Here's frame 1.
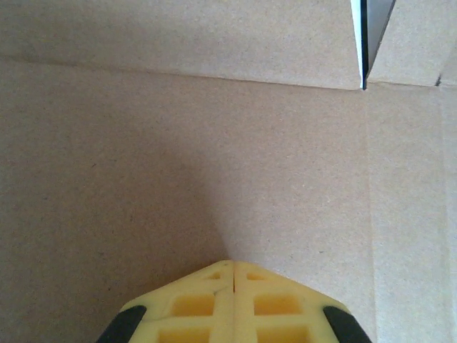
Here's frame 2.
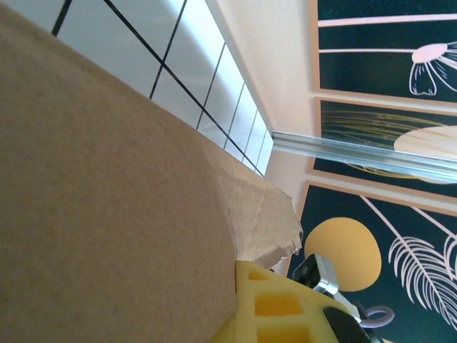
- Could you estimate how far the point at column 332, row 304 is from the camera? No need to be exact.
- 7 centimetres
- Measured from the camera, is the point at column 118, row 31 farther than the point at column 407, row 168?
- No
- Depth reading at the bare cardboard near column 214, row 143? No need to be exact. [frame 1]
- 9 centimetres
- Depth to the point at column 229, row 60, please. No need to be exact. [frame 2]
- 40 centimetres
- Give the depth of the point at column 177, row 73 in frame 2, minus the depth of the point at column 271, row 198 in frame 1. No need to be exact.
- 20 centimetres
